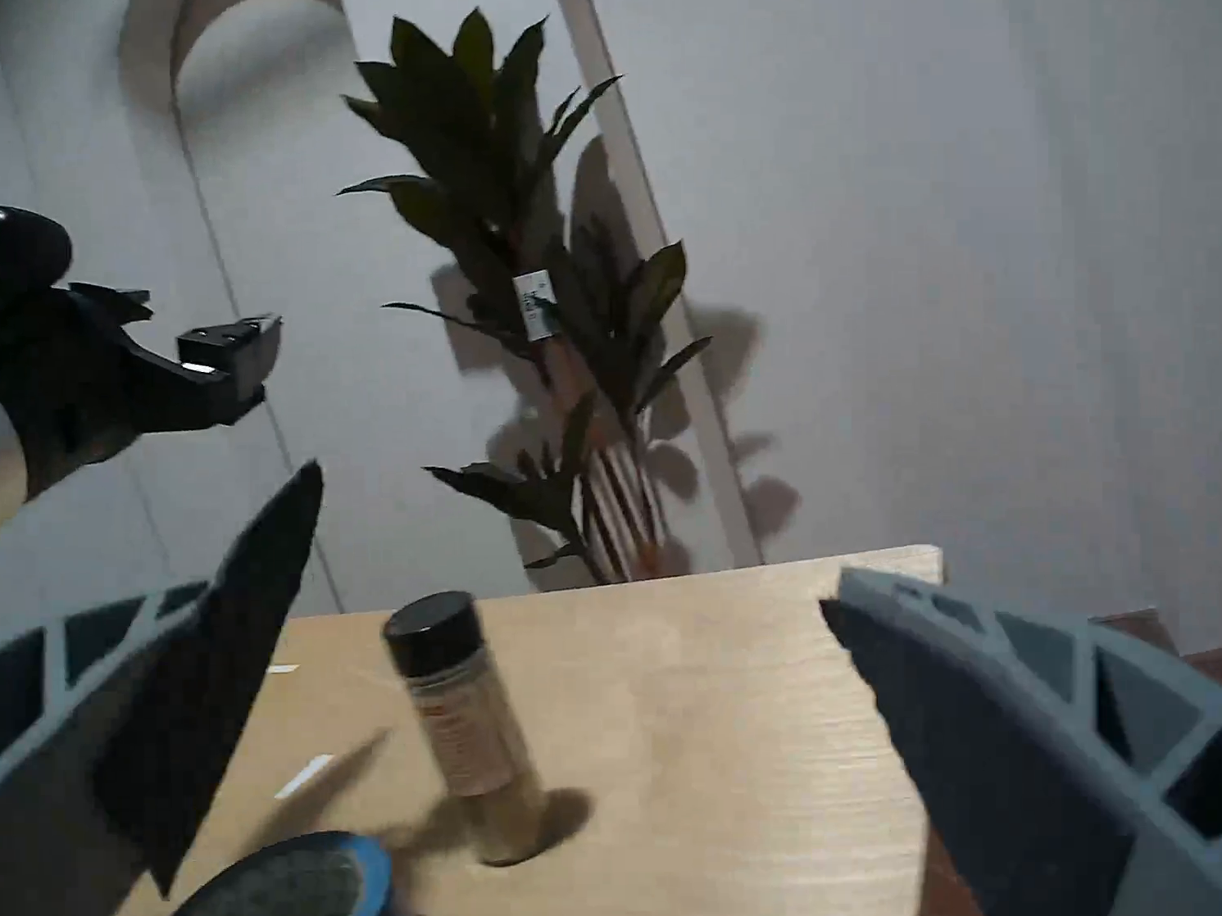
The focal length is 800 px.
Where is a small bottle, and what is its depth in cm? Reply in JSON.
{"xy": [433, 635], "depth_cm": 32.5}
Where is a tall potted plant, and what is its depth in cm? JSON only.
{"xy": [463, 111], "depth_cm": 139.1}
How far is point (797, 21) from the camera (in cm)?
158.1
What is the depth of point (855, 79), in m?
1.560
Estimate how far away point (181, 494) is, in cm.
229.3
